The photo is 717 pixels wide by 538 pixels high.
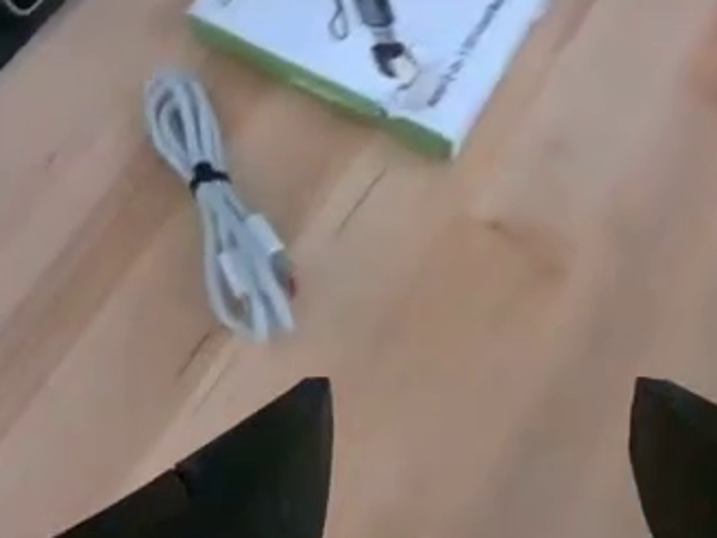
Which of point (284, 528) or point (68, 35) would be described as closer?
point (284, 528)

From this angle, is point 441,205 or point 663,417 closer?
point 663,417

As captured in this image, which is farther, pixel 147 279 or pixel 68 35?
pixel 68 35

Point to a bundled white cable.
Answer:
(225, 234)

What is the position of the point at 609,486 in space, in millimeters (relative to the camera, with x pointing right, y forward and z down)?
(81, 220, 70)

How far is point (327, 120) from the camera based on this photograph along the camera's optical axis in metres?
0.274

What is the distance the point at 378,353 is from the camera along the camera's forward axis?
0.790ft

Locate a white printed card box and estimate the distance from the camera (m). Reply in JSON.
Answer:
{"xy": [369, 16], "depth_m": 0.271}

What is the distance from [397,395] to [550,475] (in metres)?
0.056

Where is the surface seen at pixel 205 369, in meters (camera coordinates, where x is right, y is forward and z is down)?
(-0.050, 0.243, 0.034)

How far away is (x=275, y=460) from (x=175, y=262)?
0.189 m

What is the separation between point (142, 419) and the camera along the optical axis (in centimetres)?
23.8

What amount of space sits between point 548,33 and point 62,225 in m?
0.200

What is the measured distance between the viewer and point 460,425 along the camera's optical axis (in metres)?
0.230

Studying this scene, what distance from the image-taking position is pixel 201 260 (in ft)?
0.845

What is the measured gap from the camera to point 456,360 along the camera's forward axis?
0.781 feet

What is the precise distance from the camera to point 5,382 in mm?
246

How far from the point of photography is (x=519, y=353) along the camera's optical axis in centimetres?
23.7

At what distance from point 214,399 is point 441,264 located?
90mm
